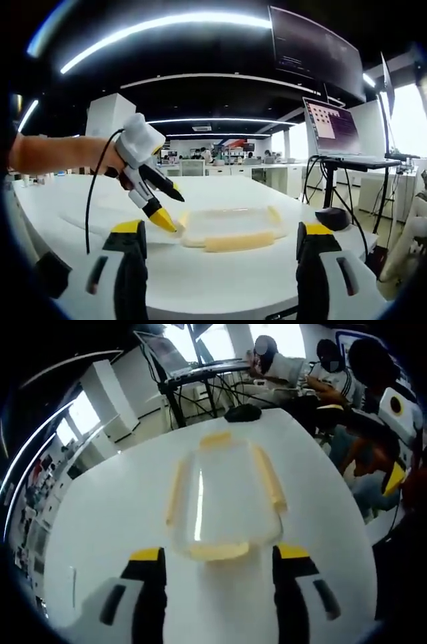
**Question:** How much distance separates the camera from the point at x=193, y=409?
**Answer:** ~2.18 m

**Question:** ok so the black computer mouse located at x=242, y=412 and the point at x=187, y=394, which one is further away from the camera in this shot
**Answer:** the point at x=187, y=394

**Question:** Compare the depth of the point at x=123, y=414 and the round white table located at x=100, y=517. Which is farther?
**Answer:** the point at x=123, y=414

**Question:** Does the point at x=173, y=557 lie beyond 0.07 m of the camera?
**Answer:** yes

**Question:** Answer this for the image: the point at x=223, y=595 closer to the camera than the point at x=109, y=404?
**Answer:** yes

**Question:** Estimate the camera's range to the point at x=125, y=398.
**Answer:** ~2.72 m

